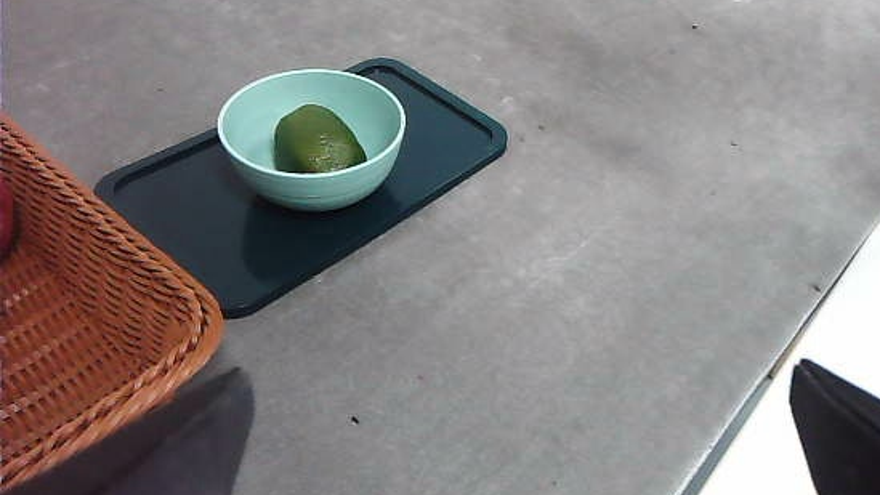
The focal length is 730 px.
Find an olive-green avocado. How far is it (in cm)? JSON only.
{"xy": [318, 140], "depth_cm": 49.5}
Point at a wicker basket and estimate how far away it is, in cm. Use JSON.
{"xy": [80, 321], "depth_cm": 41.3}
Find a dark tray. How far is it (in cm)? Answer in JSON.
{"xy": [433, 136], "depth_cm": 58.3}
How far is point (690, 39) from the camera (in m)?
0.750
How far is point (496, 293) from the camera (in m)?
0.472
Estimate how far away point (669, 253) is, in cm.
51.5
